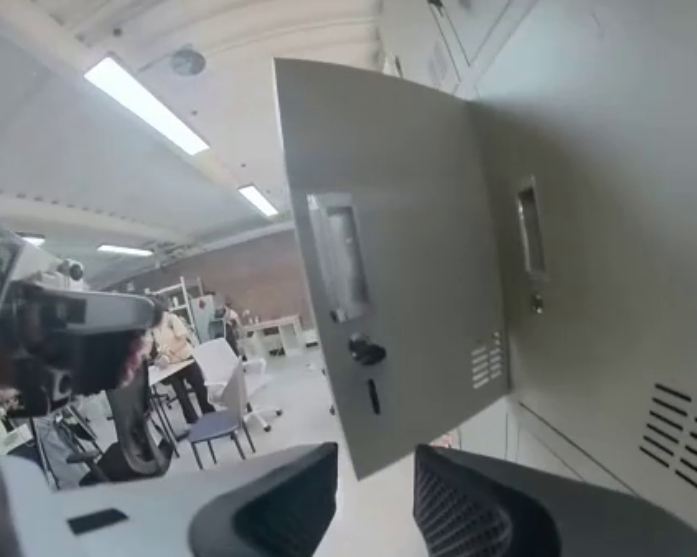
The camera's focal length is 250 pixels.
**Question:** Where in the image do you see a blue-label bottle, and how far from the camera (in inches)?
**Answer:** not in view

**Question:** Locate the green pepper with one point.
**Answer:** not found

